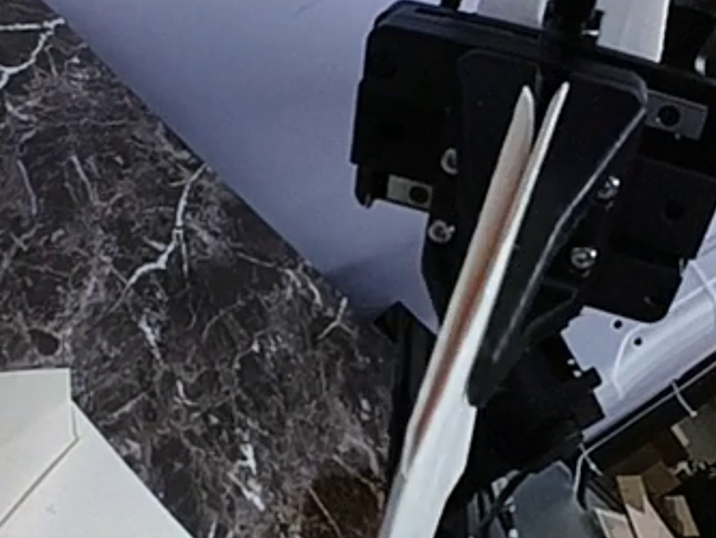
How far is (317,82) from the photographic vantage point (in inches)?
25.04

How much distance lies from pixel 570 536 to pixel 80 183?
0.550 m

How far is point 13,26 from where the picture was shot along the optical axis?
1.618ft

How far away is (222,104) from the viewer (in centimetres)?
64.8

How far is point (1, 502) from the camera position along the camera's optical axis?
10.58 inches

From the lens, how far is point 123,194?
481mm

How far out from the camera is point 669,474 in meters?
3.483

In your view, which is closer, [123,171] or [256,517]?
[256,517]

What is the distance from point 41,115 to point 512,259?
0.415m

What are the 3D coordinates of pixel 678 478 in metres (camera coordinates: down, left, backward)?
(1.091, -1.637, -3.453)

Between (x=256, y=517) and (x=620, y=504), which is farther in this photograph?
(x=620, y=504)

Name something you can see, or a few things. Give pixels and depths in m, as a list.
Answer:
- letter (461, 379): 0.131 m

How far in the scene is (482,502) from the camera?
555 millimetres

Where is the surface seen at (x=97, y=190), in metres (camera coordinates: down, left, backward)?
(-0.050, 0.170, -0.460)

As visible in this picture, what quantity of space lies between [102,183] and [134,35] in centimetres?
22.3

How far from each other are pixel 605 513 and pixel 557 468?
0.082 meters

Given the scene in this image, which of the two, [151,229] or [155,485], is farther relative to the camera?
[151,229]

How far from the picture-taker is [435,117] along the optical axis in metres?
0.202
